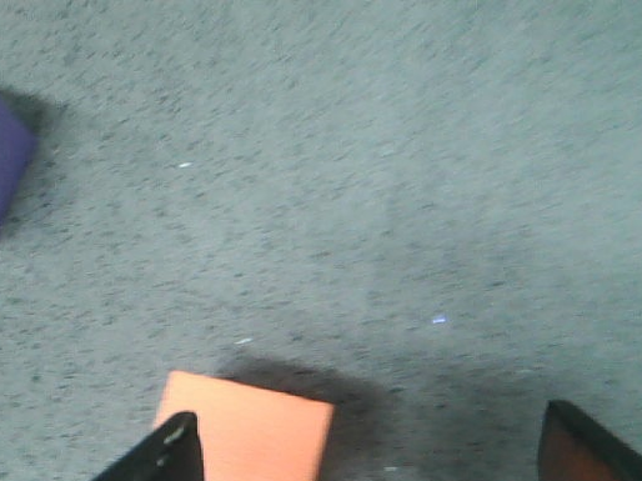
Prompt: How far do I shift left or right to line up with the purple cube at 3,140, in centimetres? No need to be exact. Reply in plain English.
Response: Relative to the jaws, the side-to-side position of the purple cube at 3,140 is 17 centimetres to the left.

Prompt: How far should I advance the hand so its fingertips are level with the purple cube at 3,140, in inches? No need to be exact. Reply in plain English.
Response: Along where the gripper points, the separation between its tips and the purple cube at 3,140 is 7 inches.

